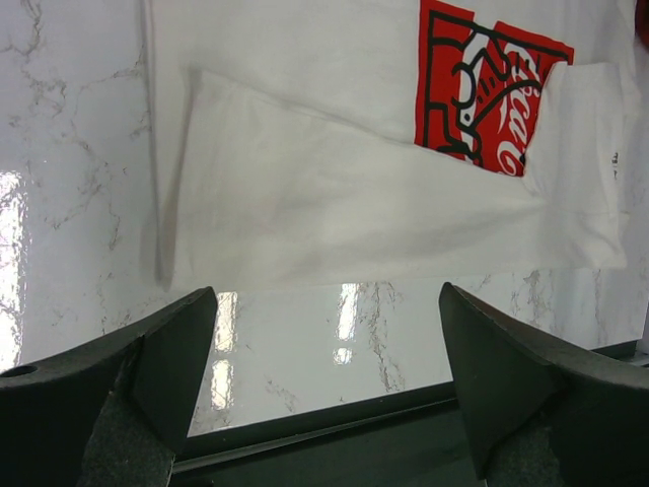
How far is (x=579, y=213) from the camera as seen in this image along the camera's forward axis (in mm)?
530

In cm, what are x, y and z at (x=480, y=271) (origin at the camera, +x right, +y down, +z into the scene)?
(16.5, 2.9, 43.6)

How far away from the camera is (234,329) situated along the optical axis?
0.970 ft

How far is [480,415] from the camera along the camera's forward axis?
10.9 cm

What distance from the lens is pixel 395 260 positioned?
1.213 ft

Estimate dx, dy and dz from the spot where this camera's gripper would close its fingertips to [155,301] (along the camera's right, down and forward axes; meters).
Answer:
(-0.115, 0.019, 0.115)

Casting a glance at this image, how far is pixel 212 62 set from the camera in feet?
0.862

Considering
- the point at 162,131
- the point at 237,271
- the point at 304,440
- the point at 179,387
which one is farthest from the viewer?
the point at 304,440

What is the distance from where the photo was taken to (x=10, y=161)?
21.5cm

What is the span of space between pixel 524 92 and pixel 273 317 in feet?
1.197

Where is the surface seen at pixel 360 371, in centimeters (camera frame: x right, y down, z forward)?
(2.8, 11.6, 36.5)

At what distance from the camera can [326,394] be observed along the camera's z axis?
34.8 centimetres

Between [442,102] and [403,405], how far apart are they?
0.300 m

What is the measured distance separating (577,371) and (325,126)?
273mm

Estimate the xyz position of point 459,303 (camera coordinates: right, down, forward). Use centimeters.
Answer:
(4.1, 1.8, 12.5)

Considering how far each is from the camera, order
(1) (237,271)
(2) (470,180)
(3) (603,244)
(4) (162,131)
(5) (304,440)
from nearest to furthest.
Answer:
(4) (162,131) < (1) (237,271) < (5) (304,440) < (2) (470,180) < (3) (603,244)

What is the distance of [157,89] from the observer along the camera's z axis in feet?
0.814

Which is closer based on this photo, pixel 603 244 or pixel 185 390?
pixel 185 390

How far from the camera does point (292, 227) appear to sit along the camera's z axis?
1.015 ft

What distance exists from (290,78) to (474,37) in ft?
0.687

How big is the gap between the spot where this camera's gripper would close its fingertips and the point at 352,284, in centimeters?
19.9

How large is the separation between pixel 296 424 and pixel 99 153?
0.838ft

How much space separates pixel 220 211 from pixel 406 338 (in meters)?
0.220

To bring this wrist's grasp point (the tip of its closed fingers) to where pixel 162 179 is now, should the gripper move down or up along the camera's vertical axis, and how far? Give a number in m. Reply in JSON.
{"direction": "up", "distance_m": 0.061}

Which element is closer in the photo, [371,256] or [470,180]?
[371,256]

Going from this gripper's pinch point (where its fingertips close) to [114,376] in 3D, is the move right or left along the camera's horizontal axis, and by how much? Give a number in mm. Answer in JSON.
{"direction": "left", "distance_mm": 42}

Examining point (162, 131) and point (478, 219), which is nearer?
point (162, 131)
